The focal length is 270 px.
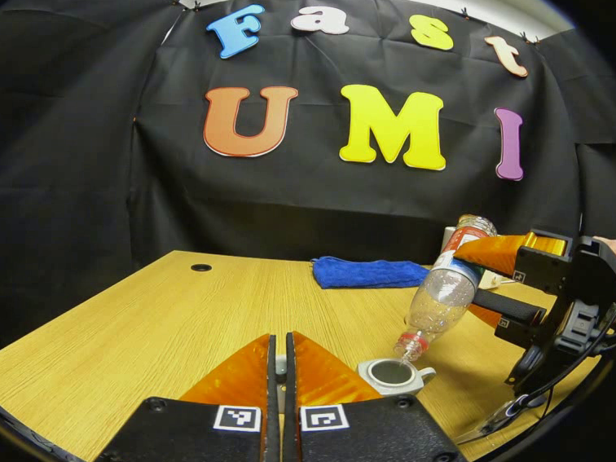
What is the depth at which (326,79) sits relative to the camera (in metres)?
0.713

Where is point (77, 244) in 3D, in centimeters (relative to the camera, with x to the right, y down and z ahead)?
(-66.6, 4.7, 53.4)

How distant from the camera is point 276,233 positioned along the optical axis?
0.754 m

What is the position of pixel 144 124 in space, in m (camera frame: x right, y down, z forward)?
(-0.548, -0.419, 0.691)

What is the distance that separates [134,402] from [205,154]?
2.468 feet

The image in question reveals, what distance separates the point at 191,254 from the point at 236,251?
14.0 centimetres

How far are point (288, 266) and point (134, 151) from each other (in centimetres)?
67.6

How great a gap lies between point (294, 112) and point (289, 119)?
0.033m

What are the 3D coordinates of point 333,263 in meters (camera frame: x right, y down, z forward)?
(0.068, 0.096, 0.674)

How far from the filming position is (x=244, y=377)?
9.5 centimetres

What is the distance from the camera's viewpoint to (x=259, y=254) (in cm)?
76.9

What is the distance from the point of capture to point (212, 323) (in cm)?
34.8

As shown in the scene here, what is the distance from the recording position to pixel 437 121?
697 mm

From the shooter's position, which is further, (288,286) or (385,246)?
(385,246)

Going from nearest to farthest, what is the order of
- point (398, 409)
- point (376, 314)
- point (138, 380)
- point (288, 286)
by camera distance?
point (398, 409)
point (138, 380)
point (376, 314)
point (288, 286)

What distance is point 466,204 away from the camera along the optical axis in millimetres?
716

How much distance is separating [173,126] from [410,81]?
81.2 cm

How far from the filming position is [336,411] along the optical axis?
0.218 feet

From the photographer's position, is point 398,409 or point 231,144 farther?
point 231,144

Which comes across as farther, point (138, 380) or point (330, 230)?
point (330, 230)

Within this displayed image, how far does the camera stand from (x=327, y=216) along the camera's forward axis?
2.428ft

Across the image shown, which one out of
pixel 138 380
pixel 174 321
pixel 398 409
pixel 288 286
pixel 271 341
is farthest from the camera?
pixel 288 286

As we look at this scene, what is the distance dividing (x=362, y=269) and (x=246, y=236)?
1.158ft
